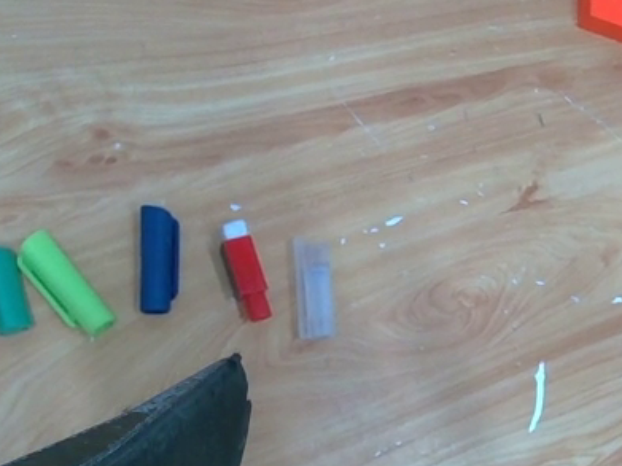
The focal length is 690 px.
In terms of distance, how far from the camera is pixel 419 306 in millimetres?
308

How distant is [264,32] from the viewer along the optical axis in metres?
0.333

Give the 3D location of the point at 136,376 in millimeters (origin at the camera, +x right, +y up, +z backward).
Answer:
(-65, -55, -275)

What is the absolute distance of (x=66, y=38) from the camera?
0.312m

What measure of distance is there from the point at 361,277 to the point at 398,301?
0.019 metres

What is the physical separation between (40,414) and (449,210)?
0.619ft

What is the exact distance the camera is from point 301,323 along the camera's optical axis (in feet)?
0.951

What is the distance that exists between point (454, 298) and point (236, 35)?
153 millimetres

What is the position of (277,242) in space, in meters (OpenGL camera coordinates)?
(-0.013, -0.005, -0.304)

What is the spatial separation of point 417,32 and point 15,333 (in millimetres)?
226

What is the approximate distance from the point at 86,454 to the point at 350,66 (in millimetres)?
269

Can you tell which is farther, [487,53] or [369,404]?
[487,53]

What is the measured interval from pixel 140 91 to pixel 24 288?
0.094 meters

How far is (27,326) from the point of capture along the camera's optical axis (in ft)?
0.879

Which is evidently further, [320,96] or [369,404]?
[320,96]

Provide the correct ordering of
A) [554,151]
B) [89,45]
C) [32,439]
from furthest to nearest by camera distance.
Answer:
[554,151] → [89,45] → [32,439]

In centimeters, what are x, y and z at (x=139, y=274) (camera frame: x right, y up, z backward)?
(-6.5, -1.7, -28.8)

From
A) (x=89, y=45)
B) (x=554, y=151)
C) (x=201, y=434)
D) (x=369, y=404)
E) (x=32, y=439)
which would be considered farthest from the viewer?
(x=554, y=151)

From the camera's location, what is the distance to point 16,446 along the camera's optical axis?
26.0 centimetres

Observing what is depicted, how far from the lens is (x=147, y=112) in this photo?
309 millimetres

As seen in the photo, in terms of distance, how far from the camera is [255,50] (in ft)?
1.081

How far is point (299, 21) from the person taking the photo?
1.114 feet
